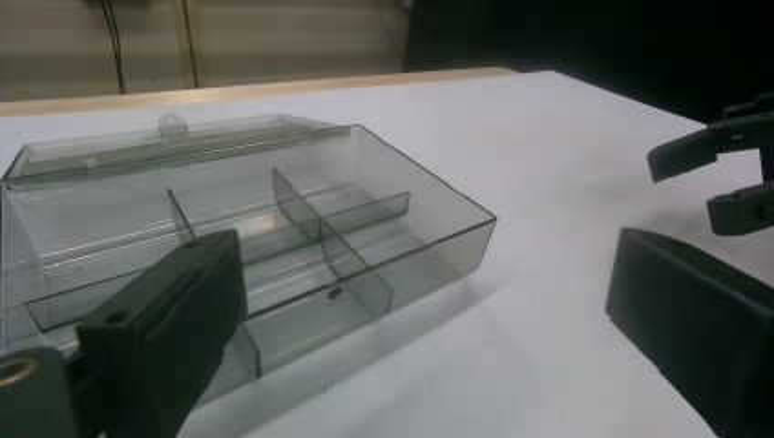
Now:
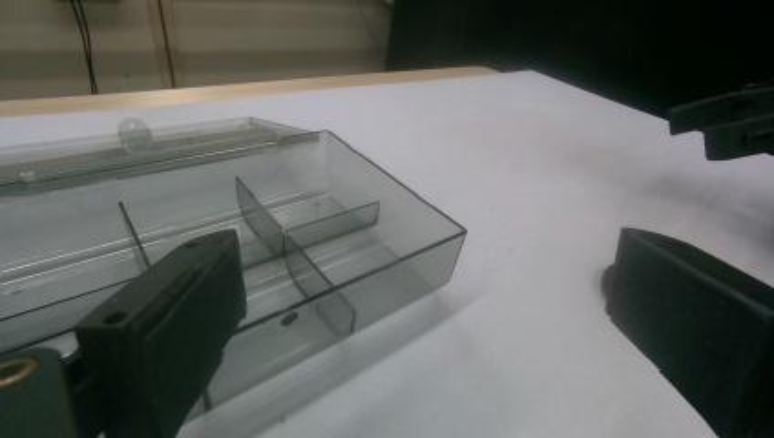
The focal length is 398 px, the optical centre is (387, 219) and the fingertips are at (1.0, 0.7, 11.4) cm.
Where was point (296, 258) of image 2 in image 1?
[333, 243]
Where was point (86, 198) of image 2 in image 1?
[139, 184]
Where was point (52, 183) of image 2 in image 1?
[110, 169]
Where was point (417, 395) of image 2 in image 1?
[450, 372]
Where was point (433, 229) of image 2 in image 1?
[463, 216]
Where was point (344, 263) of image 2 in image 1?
[375, 250]
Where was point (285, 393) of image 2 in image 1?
[326, 367]
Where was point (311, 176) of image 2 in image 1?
[340, 169]
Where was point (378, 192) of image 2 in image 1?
[408, 183]
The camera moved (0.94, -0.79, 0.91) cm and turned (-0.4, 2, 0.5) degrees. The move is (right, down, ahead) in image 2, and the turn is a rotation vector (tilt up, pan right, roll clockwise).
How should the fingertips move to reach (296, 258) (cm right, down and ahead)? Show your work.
In image 1: (333, 243)
Lens distortion: small
With the camera's turn undone = (333, 243) rotated by (0.4, -2, -0.5) degrees = (319, 241)
Parallax in x = 319 - 296 = 23 px
Pixels from centre = 319 - 387 = -68 px
Depth = (focal length * move right - pixels from centre * move ahead) / parallax = (398 * 0.94 - (-68) * 0.91) / 23 = (374.12 - (-61.88)) / 23 = 436 / 23 = 19.0 cm
Right of the camera = (x - centre x) * depth / focal length = (296 - 387) * 19.0 / 398 = -4.3 cm
Down from the camera = (y - centre y) * depth / focal length = (258 - 219) * 19.0 / 398 = 1.9 cm
From the fingertips = (right, down, depth) - fingertips = (-4.3, 1.9, 19.0) - (1.0, 0.7, 11.4) = (-5.3, 1.2, 7.6) cm
Between the fingers? no
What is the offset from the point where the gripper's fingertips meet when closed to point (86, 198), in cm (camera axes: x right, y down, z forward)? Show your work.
In image 1: (139, 184)
Lens distortion: small
With the camera's turn undone = (139, 184) rotated by (0.4, -2, -0.5) degrees = (119, 183)
Parallax in x = 119 - 86 = 33 px
Pixels from centre = 119 - 387 = -268 px
Depth = (focal length * move right - pixels from centre * move ahead) / parallax = (398 * 0.94 - (-268) * 0.91) / 33 = (374.12 - (-243.88)) / 33 = 618 / 33 = 18.7 cm
Right of the camera: about -14.3 cm
Down from the camera: about -1.0 cm
From the fingertips = (right, down, depth) - fingertips = (-14.3, -1.0, 18.7) - (1.0, 0.7, 11.4) = (-15.3, -1.7, 7.3) cm
Between the fingers? no
